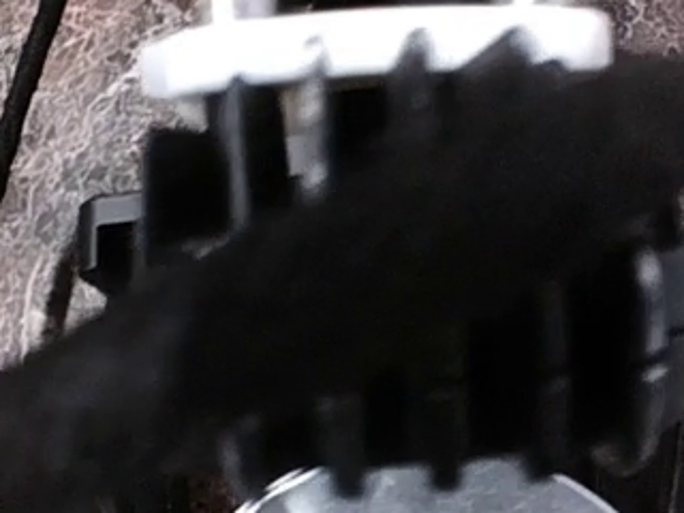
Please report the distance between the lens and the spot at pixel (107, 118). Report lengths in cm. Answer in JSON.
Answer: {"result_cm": 20.3}
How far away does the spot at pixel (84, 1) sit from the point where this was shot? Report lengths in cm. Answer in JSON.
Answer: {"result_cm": 22.0}
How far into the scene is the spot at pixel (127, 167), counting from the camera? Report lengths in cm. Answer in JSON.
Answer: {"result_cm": 19.7}
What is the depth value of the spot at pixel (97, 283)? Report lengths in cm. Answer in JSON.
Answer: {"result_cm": 12.0}
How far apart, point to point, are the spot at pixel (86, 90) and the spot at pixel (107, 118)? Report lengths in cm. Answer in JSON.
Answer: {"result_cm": 1.3}
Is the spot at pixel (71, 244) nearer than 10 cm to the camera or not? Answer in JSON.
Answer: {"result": false}
